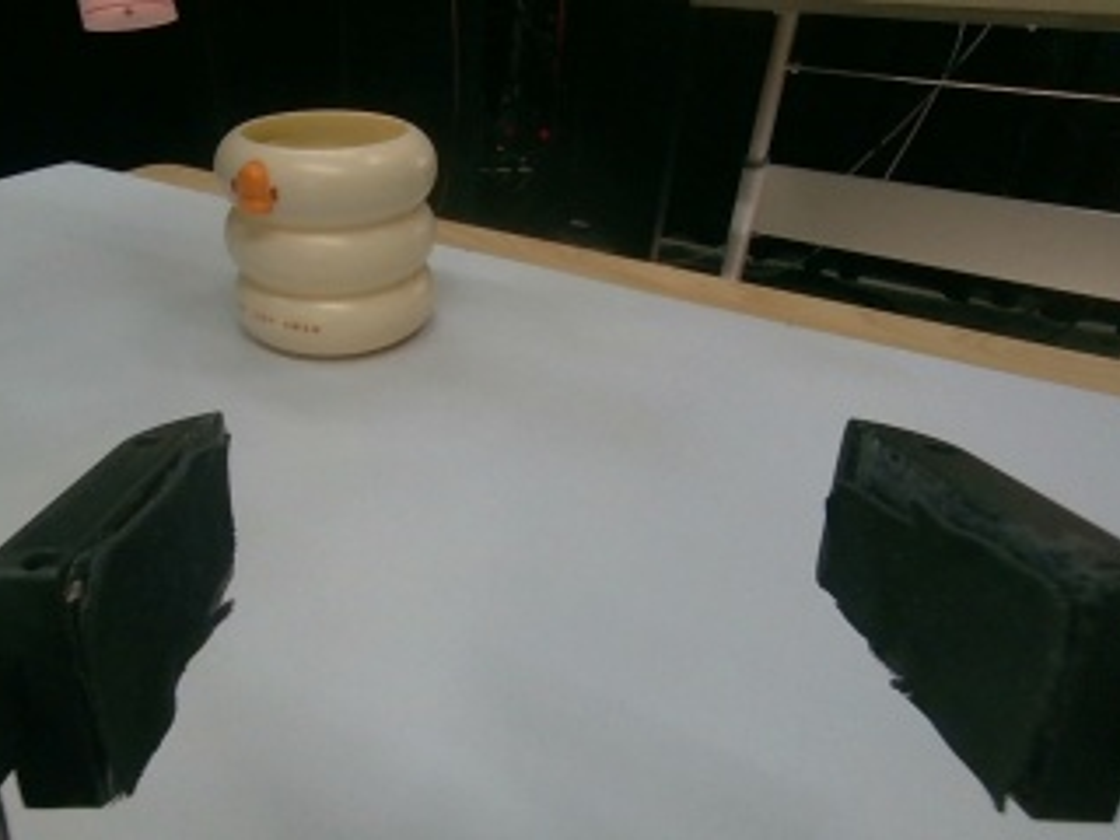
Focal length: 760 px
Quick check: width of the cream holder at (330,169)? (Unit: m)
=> approximately 0.096 m
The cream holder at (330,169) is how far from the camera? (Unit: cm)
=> approximately 31.9 cm
